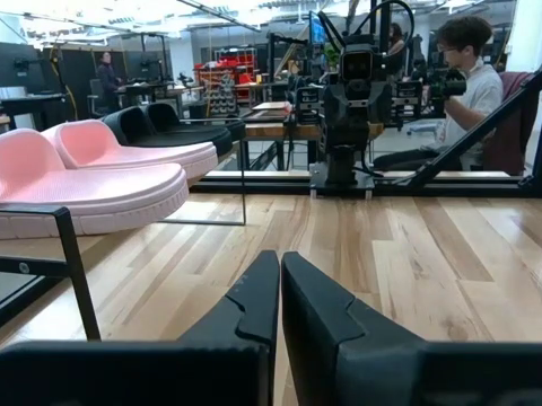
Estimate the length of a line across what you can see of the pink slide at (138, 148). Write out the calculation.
True size: about 14.9 cm
Endpoints: (51, 141), (216, 155)
Size in the image = sqrt((216 - 51)^2 + (155 - 141)^2) = 166 px
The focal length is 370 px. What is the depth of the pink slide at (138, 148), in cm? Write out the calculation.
Depth = focal length * true size / size in the image = 370 * 14.9 / 166 = 33.2 cm
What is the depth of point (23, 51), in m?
3.74
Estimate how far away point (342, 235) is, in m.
0.58
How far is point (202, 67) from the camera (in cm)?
457.3
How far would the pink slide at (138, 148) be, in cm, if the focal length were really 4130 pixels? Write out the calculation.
Depth = focal length * true size / size in the image = 4130 * 14.9 / 166 = 370.7 cm
